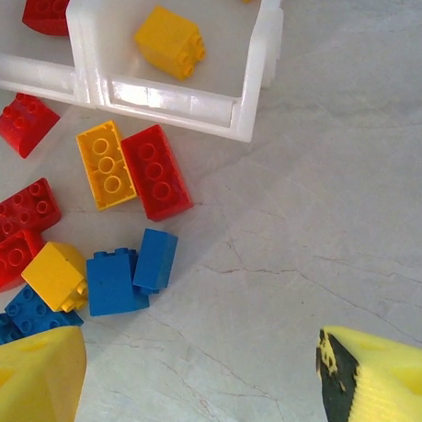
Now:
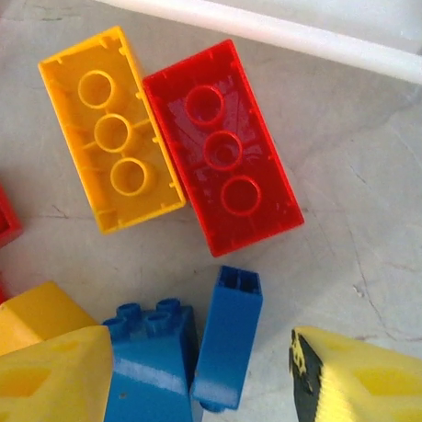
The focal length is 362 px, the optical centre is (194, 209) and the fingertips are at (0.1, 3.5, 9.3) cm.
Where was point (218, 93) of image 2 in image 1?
[153, 146]
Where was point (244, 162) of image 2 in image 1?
[163, 175]
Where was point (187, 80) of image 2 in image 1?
[139, 141]
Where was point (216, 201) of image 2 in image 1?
[150, 193]
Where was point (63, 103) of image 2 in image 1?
[85, 153]
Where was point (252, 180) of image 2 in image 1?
[167, 183]
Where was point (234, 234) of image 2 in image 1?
[158, 209]
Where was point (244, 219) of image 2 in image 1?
[162, 201]
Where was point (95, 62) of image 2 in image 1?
[100, 135]
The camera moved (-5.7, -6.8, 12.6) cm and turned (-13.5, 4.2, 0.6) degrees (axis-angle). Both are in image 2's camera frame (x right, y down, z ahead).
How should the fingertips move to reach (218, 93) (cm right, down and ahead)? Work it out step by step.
Match in image 1: (153, 146)
Lens distortion: small
Without the rotation = (153, 146) rotated by (13.5, -4.2, -0.6) degrees = (120, 52)
Disparity in x = 120 − 218 = -98 px
Pixels from centre = 120 − 194 = -74 px
Depth = (focal length × move right − pixels from centre × move ahead) / disparity = (362 × (-5.7) − (-74) × 12.6) / (-98) = (-2063.4 − (-932.4)) / (-98) = -1131 / (-98) = 11.5 cm
Right of the camera = (x − centre x) × depth / focal length = (218 − 194) × 11.5 / 362 = 0.8 cm
Down from the camera = (y − centre y) × depth / focal length = (93 − 209) × 11.5 / 362 = -3.7 cm
From the fingertips = (right, down, depth) − fingertips = (0.8, -3.7, 11.5) − (0.1, 3.5, 9.3) = (0.7, -7.2, 2.2) cm
Is that point where the fingertips would close? no
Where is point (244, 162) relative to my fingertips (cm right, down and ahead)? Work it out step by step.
Match in image 1: (163, 175)
Lens distortion: small
Without the rotation = (163, 175) rotated by (13.5, -4.2, -0.6) degrees = (133, 85)
Disparity in x = 133 − 244 = -111 px
Pixels from centre = 133 − 194 = -61 px
Depth = (focal length × move right − pixels from centre × move ahead) / disparity = (362 × (-5.7) − (-61) × 12.6) / (-111) = (-2063.4 − (-768.6)) / (-111) = -1294.8 / (-111) = 11.7 cm
Right of the camera = (x − centre x) × depth / focal length = (244 − 194) × 11.7 / 362 = 1.6 cm
Down from the camera = (y − centre y) × depth / focal length = (162 − 209) × 11.7 / 362 = -1.5 cm
From the fingertips = (right, down, depth) − fingertips = (1.6, -1.5, 11.7) − (0.1, 3.5, 9.3) = (1.5, -5.0, 2.4) cm
Is that point where the fingertips would close? no
